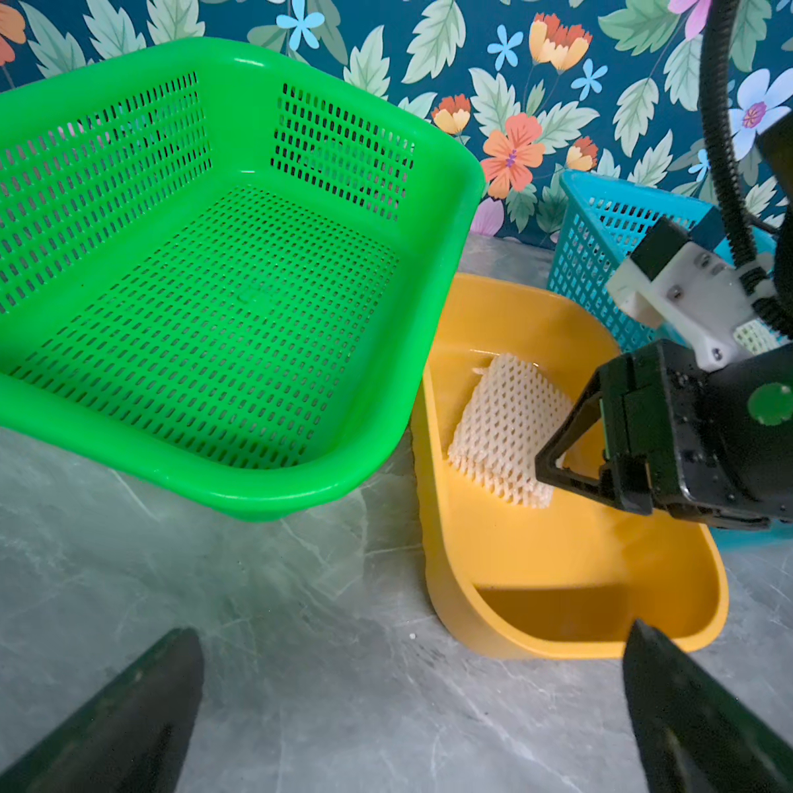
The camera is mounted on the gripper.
the yellow tub seen at (542, 582) left-right relation to gripper: Right.
the basket seen at (146, 254) L-R distance from jaws: Left: 213 mm.
Up or down in image to aim the gripper at the basket seen at (146, 254): Up.
jaw tips to the yellow tub seen at (542, 582) forward along the gripper's pointing direction: 135 mm.
